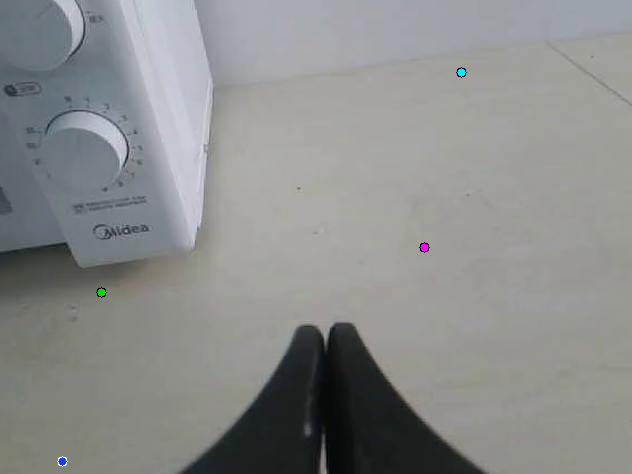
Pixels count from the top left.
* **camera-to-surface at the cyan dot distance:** 63.4 centimeters.
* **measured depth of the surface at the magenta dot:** 39.7 centimeters.
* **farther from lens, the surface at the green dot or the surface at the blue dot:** The surface at the green dot.
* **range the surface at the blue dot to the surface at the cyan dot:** 55.0 centimeters.
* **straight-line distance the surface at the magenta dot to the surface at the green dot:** 23.3 centimeters.
